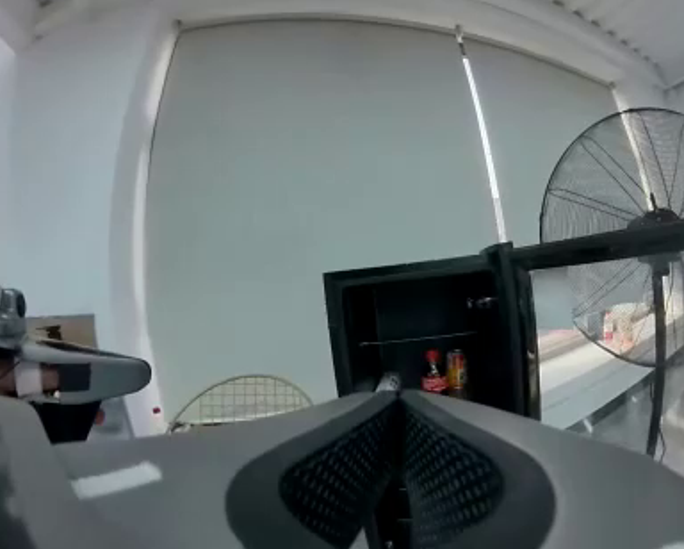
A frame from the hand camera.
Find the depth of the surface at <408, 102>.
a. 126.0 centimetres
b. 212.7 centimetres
a. 126.0 centimetres
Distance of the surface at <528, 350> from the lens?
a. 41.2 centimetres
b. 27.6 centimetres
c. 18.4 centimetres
a. 41.2 centimetres
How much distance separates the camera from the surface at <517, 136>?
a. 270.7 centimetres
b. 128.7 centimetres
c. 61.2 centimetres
b. 128.7 centimetres
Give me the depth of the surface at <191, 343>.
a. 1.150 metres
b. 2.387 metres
a. 1.150 metres
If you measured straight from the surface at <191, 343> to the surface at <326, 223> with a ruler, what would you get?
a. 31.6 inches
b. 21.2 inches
a. 31.6 inches
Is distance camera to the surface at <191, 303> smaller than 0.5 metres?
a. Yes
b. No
b. No
